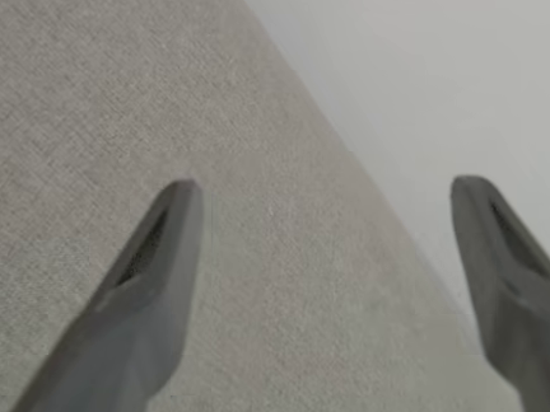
Query: Taking depth into account, what's the distance between the spot at pixel (350, 388) and the spot at pixel (483, 107)? (in mm) Answer in a sentence.
Result: I'd say 392 mm.
Query: From the camera, how far is the spot at pixel (296, 228)? (in mm) Tell me briefly.
Result: Around 331 mm.
Query: Now find how far the spot at pixel (349, 402) is from the spot at pixel (105, 315). (in mm) Answer in a sentence.
Result: The distance is about 255 mm.
Query: In three-dimensional space, how far apart are the spot at pixel (296, 228) and the spot at pixel (290, 19)? (in mm) Tell me briefly.
Result: Just about 307 mm.
Query: Which one is deeper in the image, the spot at pixel (290, 19) or the spot at pixel (350, 388)? Answer in a sentence.
Result: The more distant is the spot at pixel (290, 19).
